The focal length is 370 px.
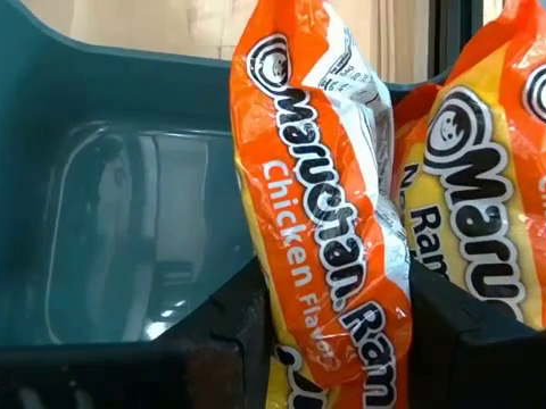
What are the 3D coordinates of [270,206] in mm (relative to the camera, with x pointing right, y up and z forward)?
(0, 0, 78)

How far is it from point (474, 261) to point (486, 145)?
3.0 cm

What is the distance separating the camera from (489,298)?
0.088m

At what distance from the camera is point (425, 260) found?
9.9 cm

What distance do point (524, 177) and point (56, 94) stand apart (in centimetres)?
19.6

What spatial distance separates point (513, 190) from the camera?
8.9cm

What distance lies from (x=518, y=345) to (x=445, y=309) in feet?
0.072

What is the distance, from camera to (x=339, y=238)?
0.077 metres

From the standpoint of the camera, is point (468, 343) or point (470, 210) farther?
point (470, 210)

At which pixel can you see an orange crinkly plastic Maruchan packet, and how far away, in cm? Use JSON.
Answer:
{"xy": [329, 194], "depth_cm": 7.8}

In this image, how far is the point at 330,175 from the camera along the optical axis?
0.259ft

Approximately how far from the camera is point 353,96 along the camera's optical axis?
0.285ft

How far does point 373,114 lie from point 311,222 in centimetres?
3.4

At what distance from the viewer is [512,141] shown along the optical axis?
8.8 cm

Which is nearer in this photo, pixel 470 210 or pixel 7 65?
pixel 470 210

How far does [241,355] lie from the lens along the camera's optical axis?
2.40 inches

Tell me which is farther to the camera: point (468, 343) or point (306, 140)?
point (306, 140)

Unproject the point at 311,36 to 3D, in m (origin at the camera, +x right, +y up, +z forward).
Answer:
(0.009, 0.039, 0.084)
